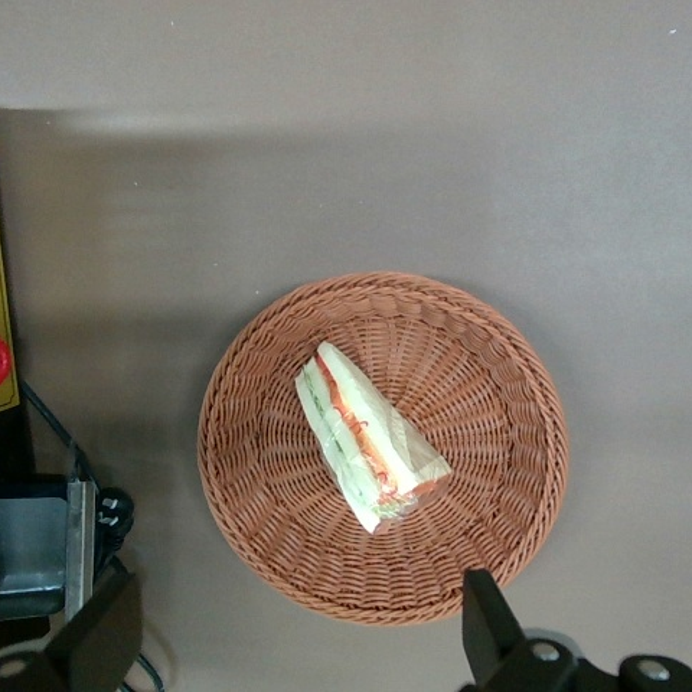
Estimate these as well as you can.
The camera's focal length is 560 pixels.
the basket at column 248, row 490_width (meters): 0.289
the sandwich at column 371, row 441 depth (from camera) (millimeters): 385
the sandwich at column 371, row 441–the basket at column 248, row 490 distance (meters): 0.152
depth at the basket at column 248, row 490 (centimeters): 47.8
